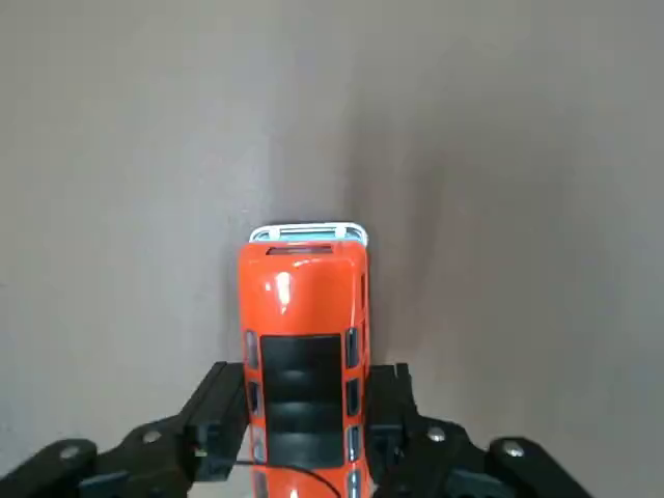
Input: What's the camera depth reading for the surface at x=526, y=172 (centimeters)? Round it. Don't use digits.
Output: Eighteen centimetres
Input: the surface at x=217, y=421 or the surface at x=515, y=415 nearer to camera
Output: The surface at x=217, y=421
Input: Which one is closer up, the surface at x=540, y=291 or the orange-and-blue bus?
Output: The orange-and-blue bus
